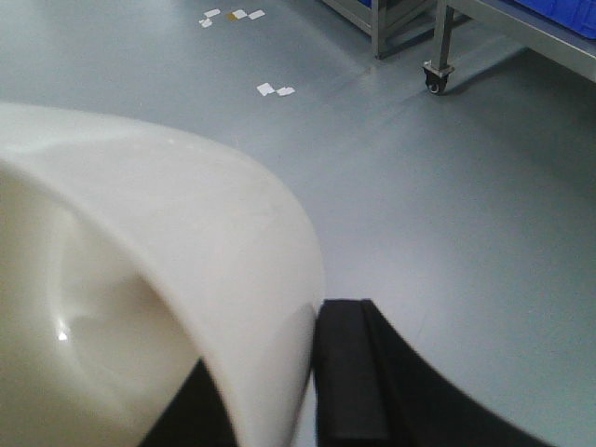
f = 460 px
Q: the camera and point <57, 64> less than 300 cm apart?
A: yes
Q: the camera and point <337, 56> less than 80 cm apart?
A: no
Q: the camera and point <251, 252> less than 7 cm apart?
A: no
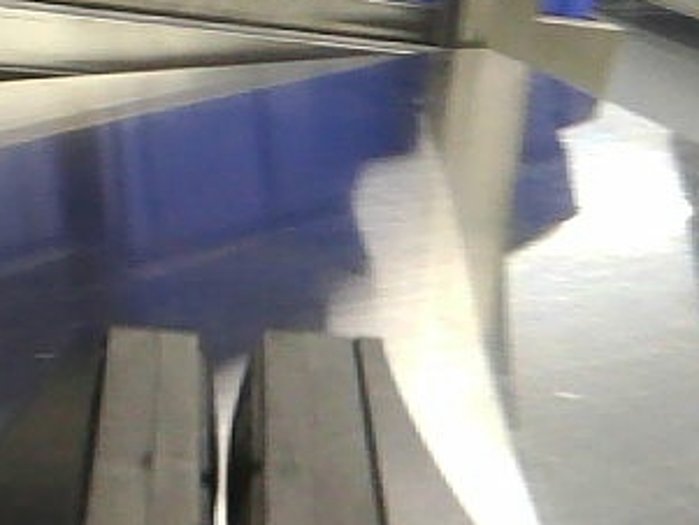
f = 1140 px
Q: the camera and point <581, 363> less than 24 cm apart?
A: no
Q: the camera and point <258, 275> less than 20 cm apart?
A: no
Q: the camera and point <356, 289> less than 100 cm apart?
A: yes
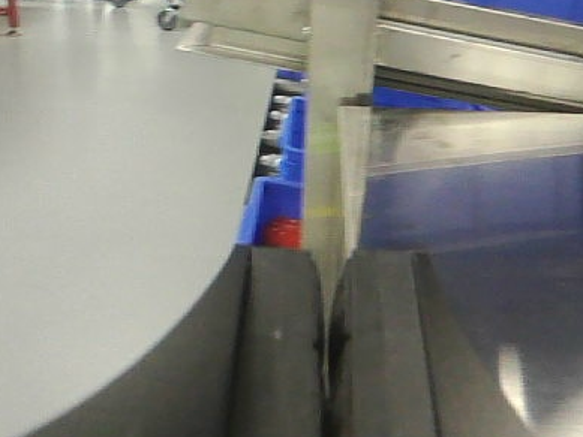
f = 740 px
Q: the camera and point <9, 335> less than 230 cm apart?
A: yes
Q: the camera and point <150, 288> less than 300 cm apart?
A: yes
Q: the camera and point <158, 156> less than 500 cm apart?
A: yes
